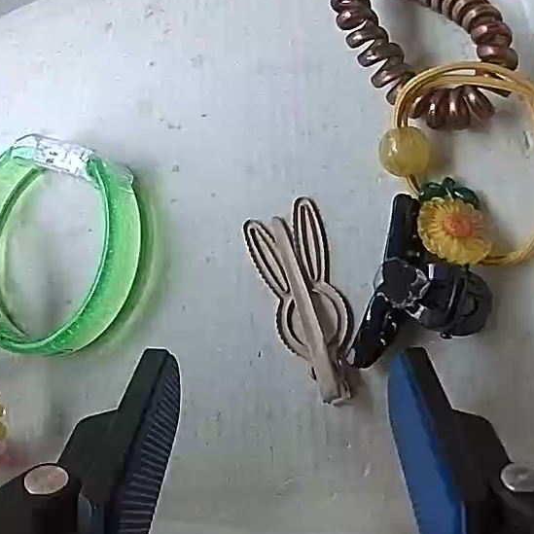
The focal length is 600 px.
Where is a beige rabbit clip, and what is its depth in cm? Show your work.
Pixel: (288, 256)
Endpoints: (278, 217), (340, 400)
Apparent size = √((340 − 278)² + (400 − 217)²) = 193 px
Physical size ≈ 5.3 cm
Depth = focal length × physical size ÷ apparent size = 600 × 5.3 ÷ 193 = 16.5 cm
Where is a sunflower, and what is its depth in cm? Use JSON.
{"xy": [450, 225], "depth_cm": 13.8}
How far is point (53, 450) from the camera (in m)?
0.178
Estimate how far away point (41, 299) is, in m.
0.193
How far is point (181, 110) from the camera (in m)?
0.191
